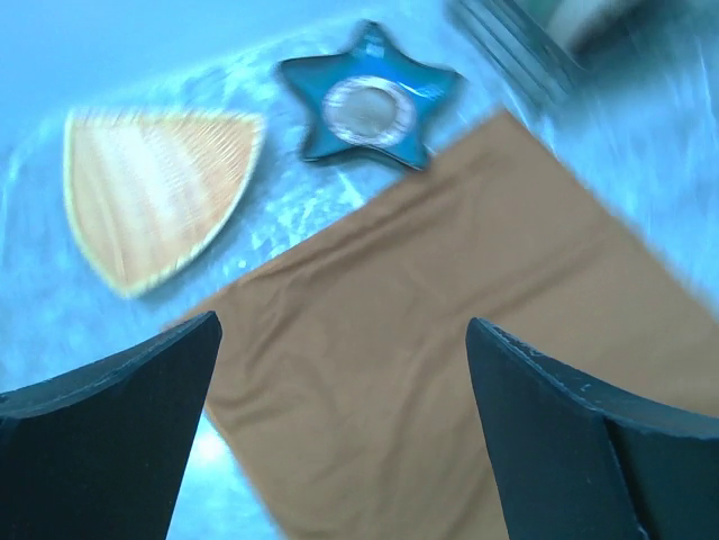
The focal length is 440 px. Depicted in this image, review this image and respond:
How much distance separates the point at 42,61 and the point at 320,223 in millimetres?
341

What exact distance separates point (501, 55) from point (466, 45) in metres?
0.048

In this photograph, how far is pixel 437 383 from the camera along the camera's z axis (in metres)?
0.432

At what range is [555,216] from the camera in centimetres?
50.0

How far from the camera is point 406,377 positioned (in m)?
0.433

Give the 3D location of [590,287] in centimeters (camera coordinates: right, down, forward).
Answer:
(25.1, 1.6, 47.1)

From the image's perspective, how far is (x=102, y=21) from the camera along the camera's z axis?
0.456m

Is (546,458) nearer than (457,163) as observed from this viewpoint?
Yes

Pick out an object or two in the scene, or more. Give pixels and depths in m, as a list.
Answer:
- napkin (449, 338): 0.448 m

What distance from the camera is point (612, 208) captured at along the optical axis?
50.6 centimetres

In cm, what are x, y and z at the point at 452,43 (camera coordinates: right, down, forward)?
(12.7, -30.8, 58.6)

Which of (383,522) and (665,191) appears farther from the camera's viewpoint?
(665,191)

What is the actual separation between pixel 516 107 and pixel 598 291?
0.251 metres

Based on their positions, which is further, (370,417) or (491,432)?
(370,417)

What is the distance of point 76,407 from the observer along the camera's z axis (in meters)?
0.075

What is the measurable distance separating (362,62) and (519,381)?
53.0cm

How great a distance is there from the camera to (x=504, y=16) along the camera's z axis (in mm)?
575

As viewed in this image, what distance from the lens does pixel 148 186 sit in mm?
483
